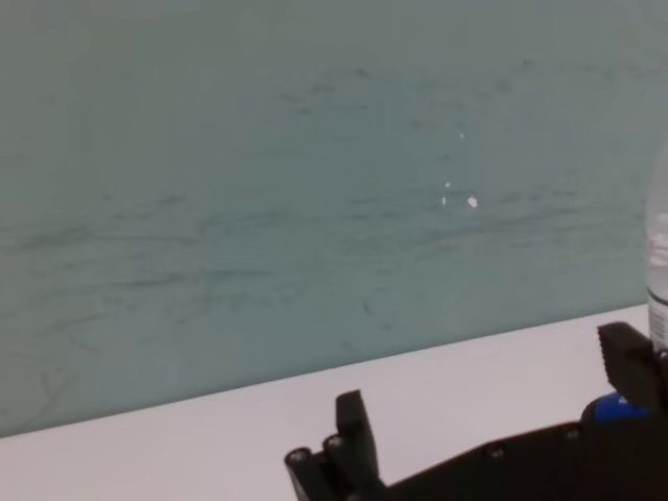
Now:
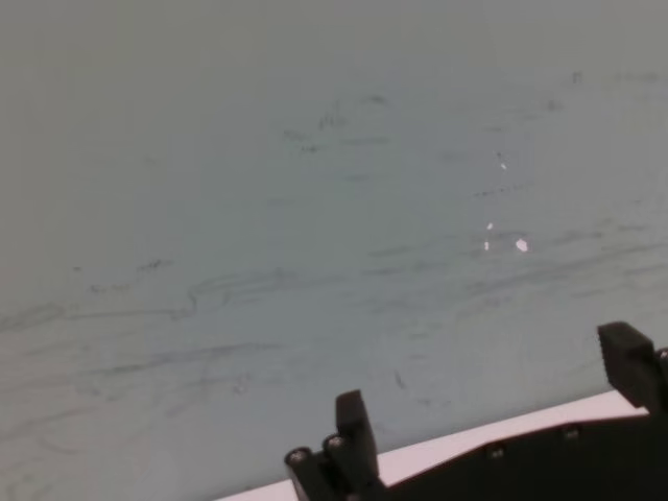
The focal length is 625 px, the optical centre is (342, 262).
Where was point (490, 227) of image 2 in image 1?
[447, 185]
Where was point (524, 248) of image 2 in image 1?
[474, 205]
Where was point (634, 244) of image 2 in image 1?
[565, 207]
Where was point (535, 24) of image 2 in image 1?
[495, 18]
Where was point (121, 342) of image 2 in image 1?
[141, 261]
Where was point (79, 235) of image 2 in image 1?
[111, 170]
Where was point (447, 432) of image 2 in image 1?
[402, 352]
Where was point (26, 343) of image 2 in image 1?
[63, 256]
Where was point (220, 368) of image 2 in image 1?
[220, 288]
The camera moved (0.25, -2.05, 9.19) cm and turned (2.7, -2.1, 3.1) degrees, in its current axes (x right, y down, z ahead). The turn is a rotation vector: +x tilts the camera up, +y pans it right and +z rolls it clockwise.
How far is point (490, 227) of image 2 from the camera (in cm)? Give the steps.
Same point in image 1: (447, 185)
Lens distortion: small
Corrected for the turn = (447, 185) rotated by (-2.7, 2.1, -3.1) degrees = (467, 208)
Disparity in x = 467 - 490 = -23 px
Pixels from centre = 467 - 342 = 125 px
Depth = (focal length · move right - pixels from centre · move ahead) / disparity = (625 · 0.25 - 125 · 9.19) / (-23) = (156.25 - 1148.75) / (-23) = -992.5 / (-23) = 43.2 cm
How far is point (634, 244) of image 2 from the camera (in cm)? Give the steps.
Same point in image 1: (565, 207)
Lens distortion: small
Corrected for the turn = (565, 207) rotated by (-2.7, 2.1, -3.1) degrees = (588, 223)
Disparity in x = 588 - 634 = -46 px
Pixels from centre = 588 - 342 = 246 px
Depth = (focal length · move right - pixels from centre · move ahead) / disparity = (625 · 0.25 - 246 · 9.19) / (-46) = (156.25 - 2260.74) / (-46) = -2104.49 / (-46) = 45.7 cm
